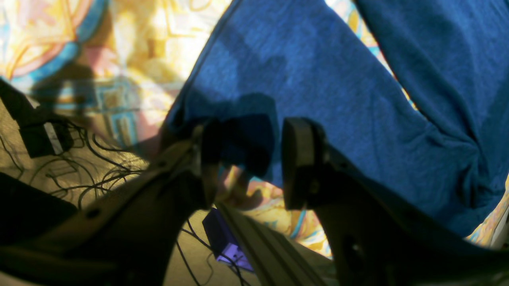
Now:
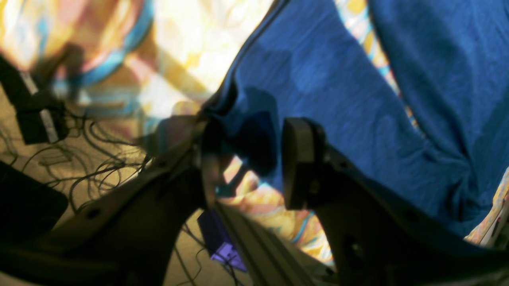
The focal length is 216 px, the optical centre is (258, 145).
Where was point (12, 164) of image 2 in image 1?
[19, 178]
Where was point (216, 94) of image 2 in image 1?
[189, 82]
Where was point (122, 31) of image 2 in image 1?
[76, 20]
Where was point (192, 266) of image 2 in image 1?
[202, 270]
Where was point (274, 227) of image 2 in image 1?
[269, 222]
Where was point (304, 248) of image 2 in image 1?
[304, 242]
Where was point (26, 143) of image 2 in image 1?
[31, 156]
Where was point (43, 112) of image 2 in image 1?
[45, 125]
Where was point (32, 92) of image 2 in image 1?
[34, 106]
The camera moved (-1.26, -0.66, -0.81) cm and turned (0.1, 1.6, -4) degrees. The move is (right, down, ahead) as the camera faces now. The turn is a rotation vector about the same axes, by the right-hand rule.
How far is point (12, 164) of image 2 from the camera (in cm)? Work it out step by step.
Match in image 1: (19, 178)
Lens distortion: too large to triangulate
Depth by eye ≈ 64.3 cm
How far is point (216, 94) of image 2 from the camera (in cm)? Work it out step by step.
Match in image 1: (189, 82)
Lens distortion: small
Without the rotation = (189, 82) rotated by (-0.1, -1.6, 4) degrees = (187, 77)
Parallax in x = 187 - 216 = -29 px
Pixels from centre = 187 - 258 = -71 px
Depth = (focal length * move right - pixels from centre * move ahead) / parallax = (216 * (-1.26) - (-71) * (-0.81)) / (-29) = (-272.16 - 57.51) / (-29) = -329.67 / (-29) = 11.4 cm
